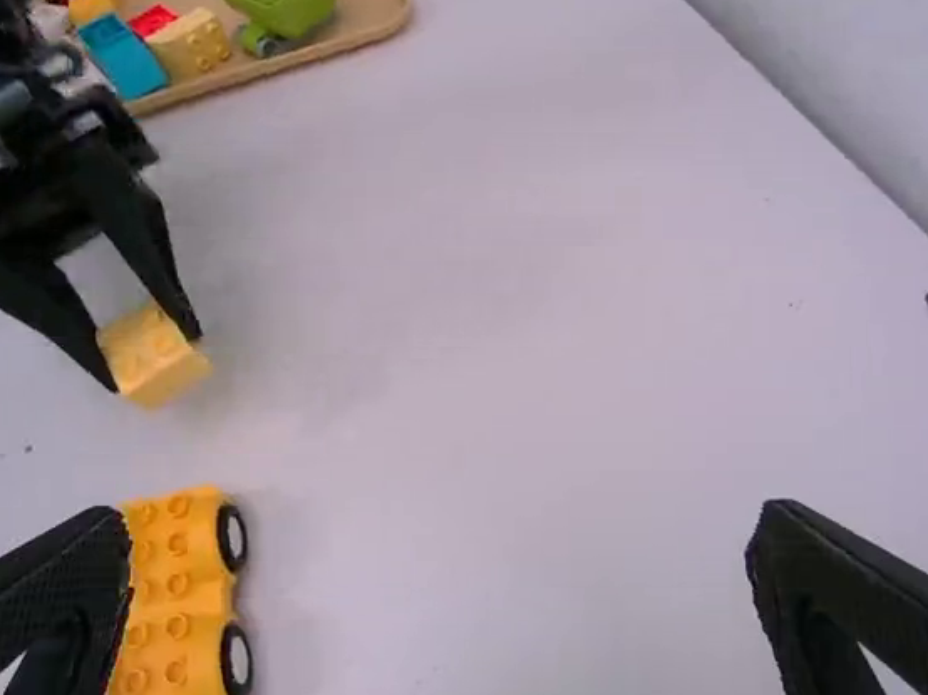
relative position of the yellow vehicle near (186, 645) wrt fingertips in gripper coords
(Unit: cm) 9.7 cm to the left; 15.2 cm down; 9.4 cm forward
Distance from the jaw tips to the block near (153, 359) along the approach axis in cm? Approx. 15.7 cm
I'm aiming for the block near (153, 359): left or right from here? Left
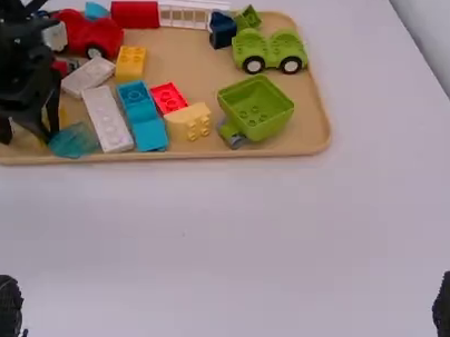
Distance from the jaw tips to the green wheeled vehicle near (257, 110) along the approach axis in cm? Approx. 38.2 cm
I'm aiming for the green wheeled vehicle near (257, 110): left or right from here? Right
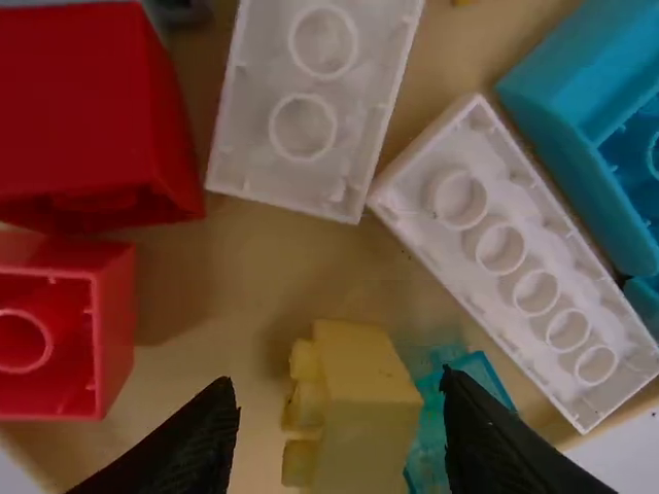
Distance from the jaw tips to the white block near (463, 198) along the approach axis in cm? Approx. 1.3 cm
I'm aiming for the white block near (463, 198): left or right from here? Right
